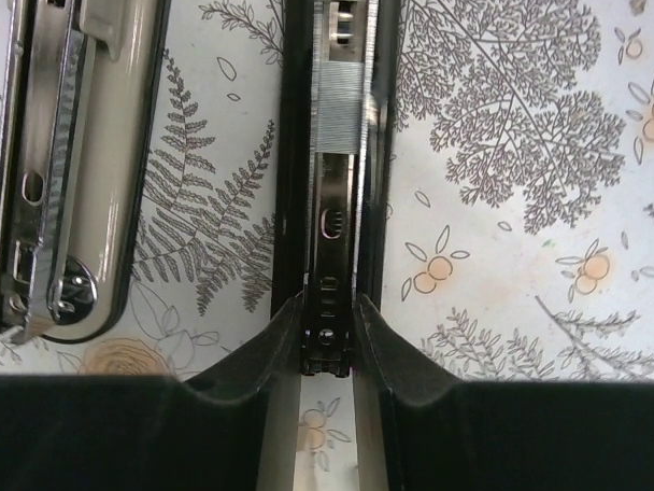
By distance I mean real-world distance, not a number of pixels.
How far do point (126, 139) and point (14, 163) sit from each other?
0.033 metres

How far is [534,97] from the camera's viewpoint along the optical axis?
5.71 inches

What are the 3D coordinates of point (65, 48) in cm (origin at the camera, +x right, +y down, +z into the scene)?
(-7.2, -5.4, 11.6)

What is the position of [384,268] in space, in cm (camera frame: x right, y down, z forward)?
(2.2, 0.9, 16.1)

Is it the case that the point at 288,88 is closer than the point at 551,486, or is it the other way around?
the point at 551,486

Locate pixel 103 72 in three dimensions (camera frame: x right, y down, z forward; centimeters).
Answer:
(-6.8, -5.2, 12.8)

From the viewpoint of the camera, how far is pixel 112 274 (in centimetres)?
15.5

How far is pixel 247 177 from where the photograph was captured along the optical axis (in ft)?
0.499

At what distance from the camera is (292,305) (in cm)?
12.9

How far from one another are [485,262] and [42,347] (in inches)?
7.03

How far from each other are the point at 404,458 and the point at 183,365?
5.36 inches

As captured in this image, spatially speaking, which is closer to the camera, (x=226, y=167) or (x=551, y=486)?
(x=551, y=486)

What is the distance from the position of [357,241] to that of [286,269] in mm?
30

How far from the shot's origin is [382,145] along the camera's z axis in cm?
14.4

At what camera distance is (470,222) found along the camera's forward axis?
0.156 meters

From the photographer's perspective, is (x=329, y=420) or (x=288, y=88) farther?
(x=329, y=420)

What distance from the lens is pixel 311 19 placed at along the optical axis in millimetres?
133

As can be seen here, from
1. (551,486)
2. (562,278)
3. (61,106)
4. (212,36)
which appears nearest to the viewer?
(551,486)

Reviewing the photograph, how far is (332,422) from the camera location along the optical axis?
178 mm

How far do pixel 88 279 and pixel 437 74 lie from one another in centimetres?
14.1

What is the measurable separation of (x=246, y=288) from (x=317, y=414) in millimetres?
62

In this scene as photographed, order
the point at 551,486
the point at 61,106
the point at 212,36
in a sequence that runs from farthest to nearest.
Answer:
the point at 212,36 → the point at 61,106 → the point at 551,486

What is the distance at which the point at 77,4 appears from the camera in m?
0.113
